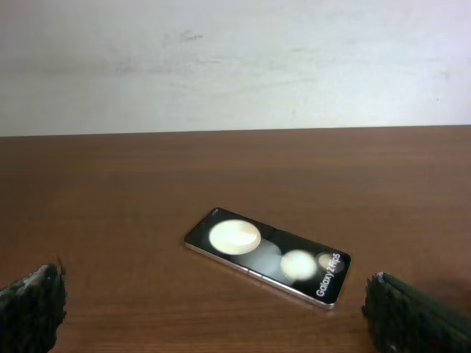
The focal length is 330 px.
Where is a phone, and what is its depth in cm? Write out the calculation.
Location: (293, 263)
Opposite edges: (196, 225), (342, 283)
Span in the image = √((342 − 196)² + (283 − 225)²) = 157 px
Physical span ≈ 16.8 cm
Distance from the camera = focal length × physical span / span in the image = 330 × 16.8 / 157 = 35.3 cm
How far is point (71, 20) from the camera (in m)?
0.53
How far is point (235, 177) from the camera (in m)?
0.48
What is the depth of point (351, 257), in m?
0.34
